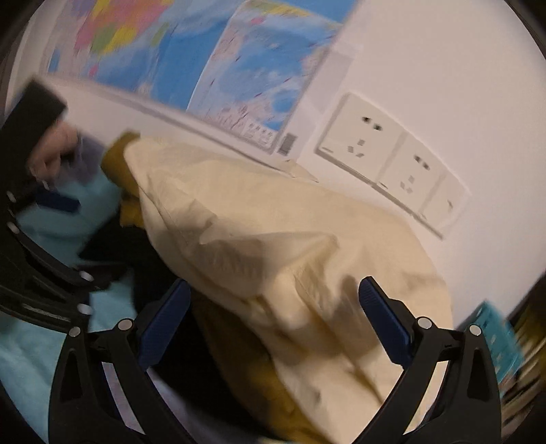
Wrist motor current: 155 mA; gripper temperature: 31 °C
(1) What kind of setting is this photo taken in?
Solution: Indoors, beside a white wall
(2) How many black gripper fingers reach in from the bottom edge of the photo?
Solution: There are two black gripper fingers.
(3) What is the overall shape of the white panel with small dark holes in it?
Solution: The panel is a long rectangle.
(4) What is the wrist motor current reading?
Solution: The wrist motor current is 155 mA.
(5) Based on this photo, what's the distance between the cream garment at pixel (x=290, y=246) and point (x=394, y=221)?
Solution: 18.3 cm
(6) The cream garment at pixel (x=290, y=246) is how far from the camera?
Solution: 11.8 cm
